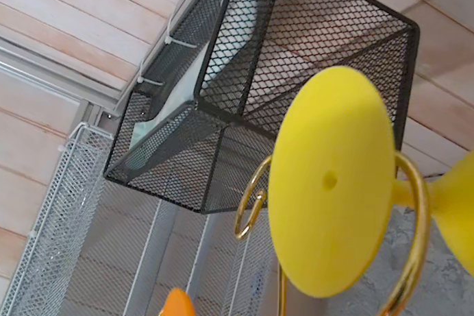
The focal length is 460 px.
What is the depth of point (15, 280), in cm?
57.5
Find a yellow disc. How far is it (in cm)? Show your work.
Location: (333, 154)
Edge pixels: (315, 296), (346, 67)
Size in the image = sqrt((346 - 315)^2 + (296 - 67)^2) = 231 px
True size: about 7.7 cm
Distance = focal length * true size / size in the image = 460 * 7.7 / 231 = 15.3 cm
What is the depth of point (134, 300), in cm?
56.0
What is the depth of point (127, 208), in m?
0.668
